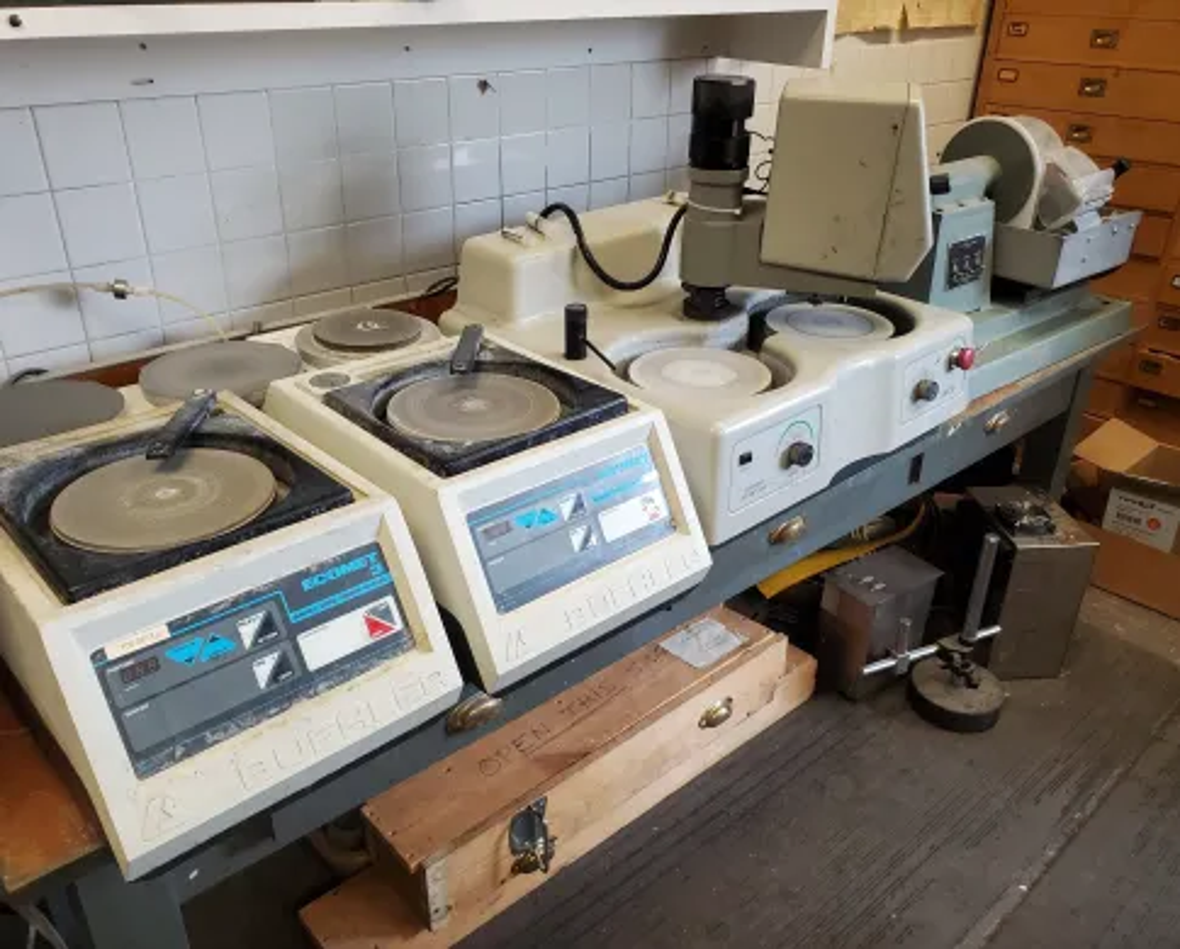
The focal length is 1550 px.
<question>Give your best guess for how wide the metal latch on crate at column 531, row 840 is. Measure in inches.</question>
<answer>2.3 inches.</answer>
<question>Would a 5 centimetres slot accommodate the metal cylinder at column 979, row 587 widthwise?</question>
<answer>Yes.</answer>
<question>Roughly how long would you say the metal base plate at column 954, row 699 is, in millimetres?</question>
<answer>140 millimetres.</answer>
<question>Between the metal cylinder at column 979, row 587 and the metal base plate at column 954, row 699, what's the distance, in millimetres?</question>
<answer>176 millimetres.</answer>
